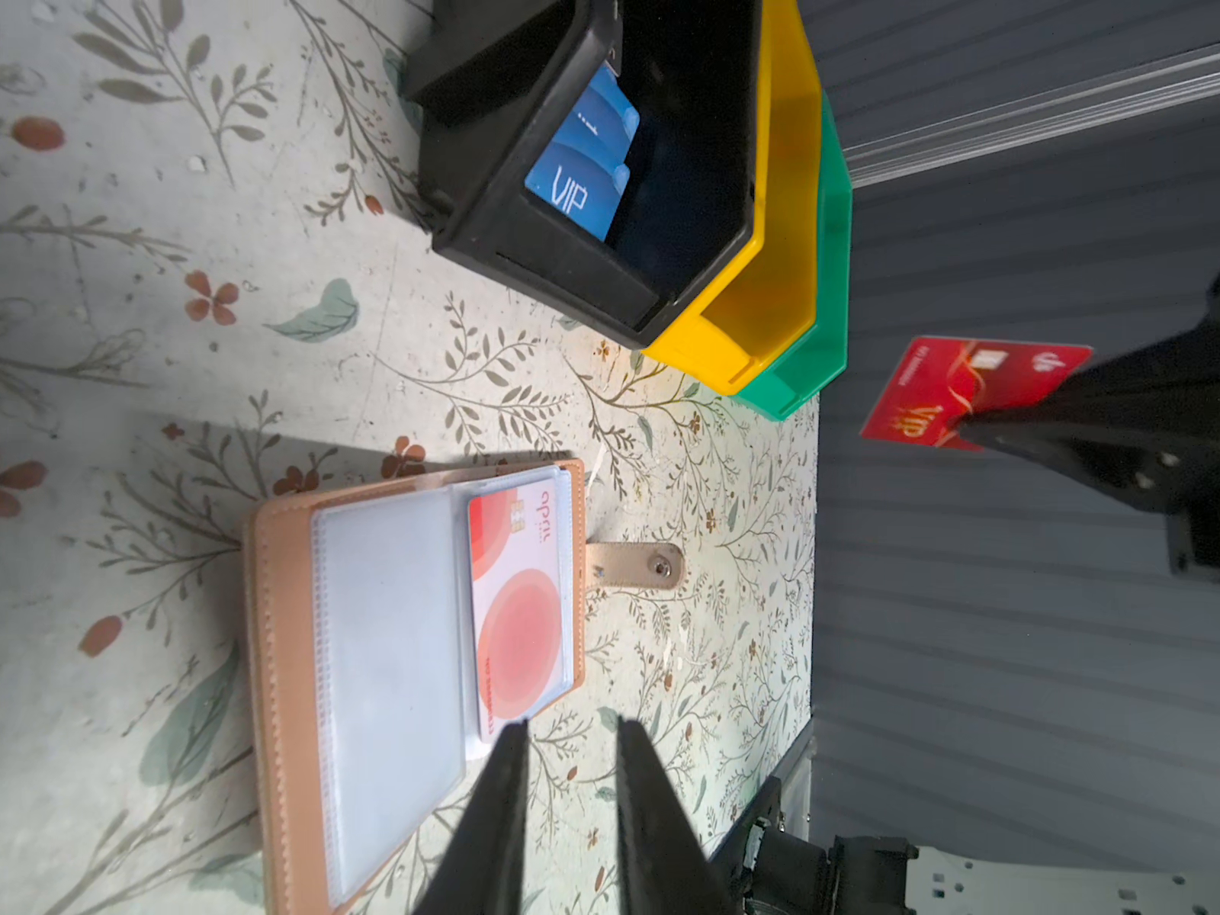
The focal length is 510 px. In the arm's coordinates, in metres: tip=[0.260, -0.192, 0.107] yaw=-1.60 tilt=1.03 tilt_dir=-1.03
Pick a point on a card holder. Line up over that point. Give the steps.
Card holder: at (287, 634)
Going straight down, the gripper lands at: (366, 669)
Gap right in the image ~ -0.021 m
Gap up in the image ~ 0.014 m
Image right, in the arm's axes = (cos(yaw), sin(yaw)) = (cos(-1.60), sin(-1.60)) = (-0.029, -1.000)
Image up, in the arm's axes = (-sin(yaw), cos(yaw)) = (1.000, -0.029)
Move = gap right * image right + gap up * image up = -0.021 * (-0.029, -1.000) + 0.014 * (1.000, -0.029) = (0.015, 0.021) m
New position = tip + move = (0.260, -0.192) + (0.015, 0.021) = (0.275, -0.171) m
Length of the move = sqrt(0.015**2 + 0.021**2) = 0.026 m
Lined up before the move (within 0.02 m)? 0.026 >= 0.02, so no
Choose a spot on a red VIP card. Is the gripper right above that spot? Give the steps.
Red VIP card: at (931, 395)
Going straight down, the gripper lands at: (366, 669)
Gap right in the image ~ 0.193 m
Gap up in the image ~ 0.077 m
Image right, in the arm's axes = (cos(yaw), sin(yaw)) = (cos(-1.60), sin(-1.60)) = (-0.029, -1.000)
Image up, in the arm's axes = (-sin(yaw), cos(yaw)) = (1.000, -0.029)
Move = gap right * image right + gap up * image up = 0.193 * (-0.029, -1.000) + 0.077 * (1.000, -0.029) = (0.071, -0.195) m
New position = tip + move = (0.260, -0.192) + (0.071, -0.195) = (0.331, -0.387) m
Length of the move = sqrt(0.071**2 + (-0.195)**2) = 0.208 m
Lined up (within 0.02 m)? 0.208 >= 0.02, so no
